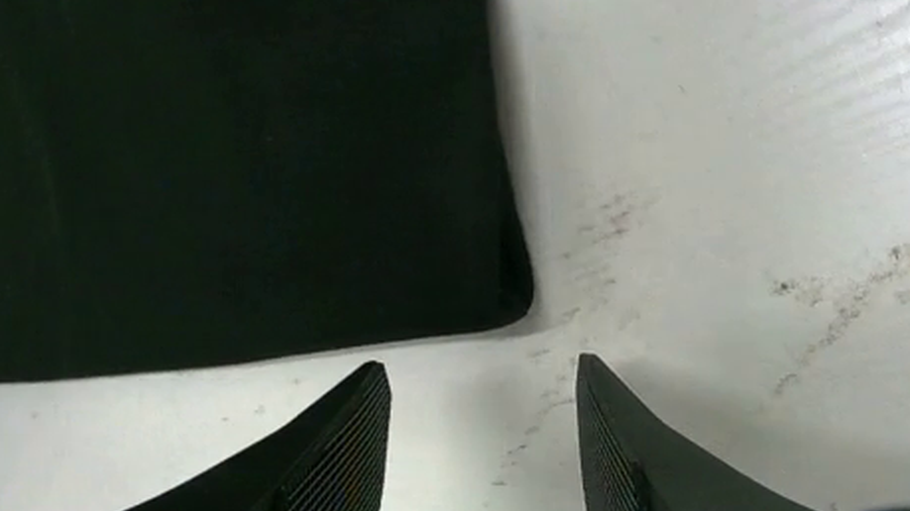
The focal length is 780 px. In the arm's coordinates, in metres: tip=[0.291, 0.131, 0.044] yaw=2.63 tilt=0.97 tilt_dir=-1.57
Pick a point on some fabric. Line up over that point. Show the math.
Fabric: at (183, 127)
Where the gripper would land: (560, 354)
Gap right in the image ≈ -0.124 m
Gap up in the image ≈ 0.059 m
Image right, in the arm's axes = (cos(yaw), sin(yaw)) = (cos(2.63), sin(2.63)) = (-0.872, 0.490)
Image up, in the arm's axes = (-sin(yaw), cos(yaw)) = (-0.490, -0.872)
Move = gap right × image right + gap up × image up = -0.124 × (-0.872, 0.490) + 0.059 × (-0.490, -0.872) = (0.079, -0.112) m
Target = tip + move = (0.291, 0.131) + (0.079, -0.112) = (0.370, 0.019) m
Distance to move = √(0.079² + (-0.112)²) = 0.137 m
Lined up before moving (within 0.02 m)? 0.137 ≥ 0.02, so no
